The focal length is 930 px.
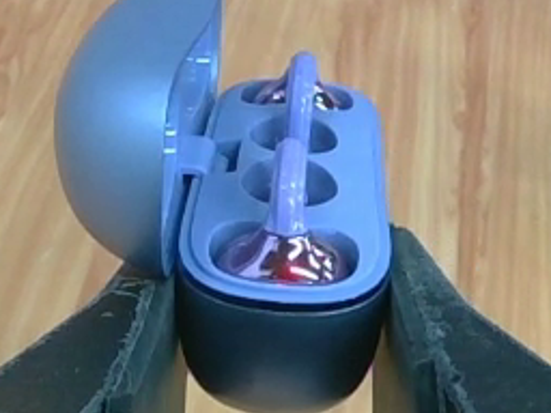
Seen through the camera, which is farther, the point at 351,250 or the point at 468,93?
the point at 468,93

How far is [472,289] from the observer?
555mm

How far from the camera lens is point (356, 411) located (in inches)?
3.11

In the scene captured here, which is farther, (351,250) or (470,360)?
(351,250)

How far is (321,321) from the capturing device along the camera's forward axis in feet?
0.338

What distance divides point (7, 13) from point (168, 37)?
503mm

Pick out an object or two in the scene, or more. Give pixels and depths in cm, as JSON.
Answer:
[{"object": "purple charging case", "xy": [280, 364], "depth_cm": 9.4}]

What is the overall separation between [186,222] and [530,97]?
1.923 feet

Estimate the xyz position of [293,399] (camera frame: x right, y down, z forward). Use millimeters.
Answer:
(2, 20, 98)

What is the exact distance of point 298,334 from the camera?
0.327 feet

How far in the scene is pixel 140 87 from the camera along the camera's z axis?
0.361 feet

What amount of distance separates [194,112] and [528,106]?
0.574 meters

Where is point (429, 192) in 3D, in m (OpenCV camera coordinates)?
(0.097, -0.009, 0.589)

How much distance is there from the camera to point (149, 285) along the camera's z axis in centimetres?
11.2

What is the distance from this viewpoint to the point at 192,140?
4.53 inches

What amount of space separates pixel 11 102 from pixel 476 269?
29.5 centimetres

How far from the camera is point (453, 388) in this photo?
0.278 ft
